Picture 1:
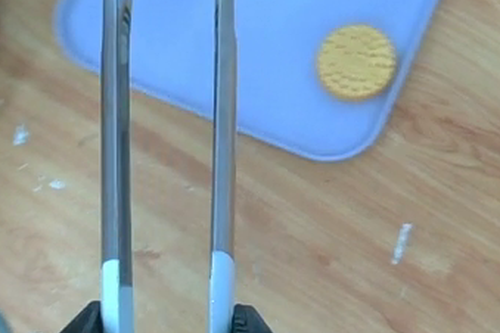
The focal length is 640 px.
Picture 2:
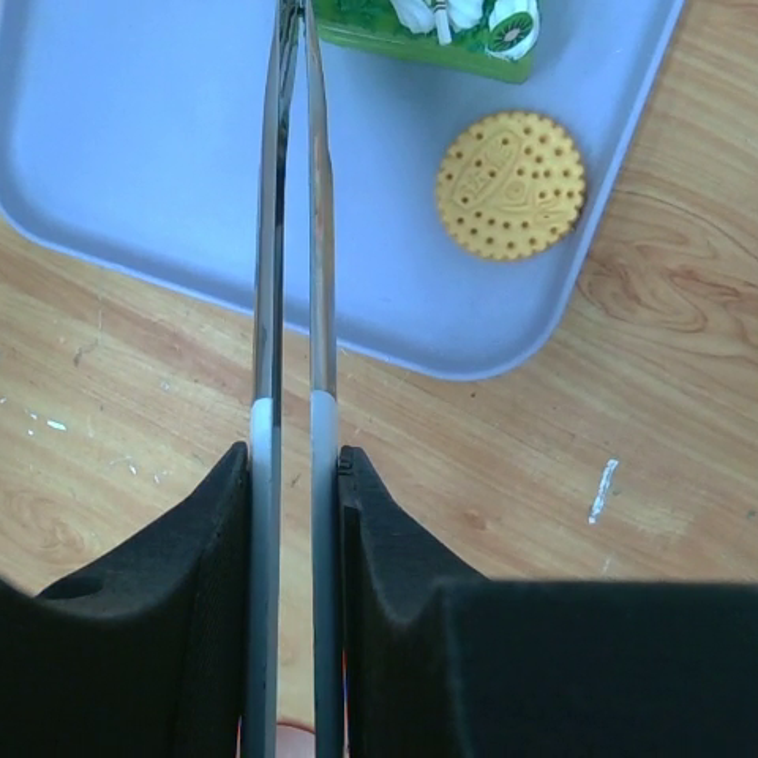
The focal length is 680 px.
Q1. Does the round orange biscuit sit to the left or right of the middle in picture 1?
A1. right

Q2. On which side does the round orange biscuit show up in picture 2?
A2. right

